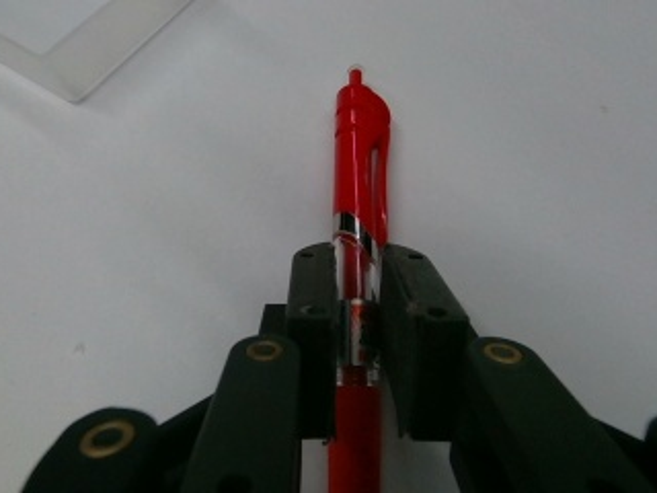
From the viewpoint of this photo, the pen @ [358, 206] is 10 centimeters away.
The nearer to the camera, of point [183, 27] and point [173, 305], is point [173, 305].
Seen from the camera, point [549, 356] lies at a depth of 11 centimeters.
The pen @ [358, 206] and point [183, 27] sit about 11 centimeters from each other.
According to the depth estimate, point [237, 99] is 14 centimeters from the camera.
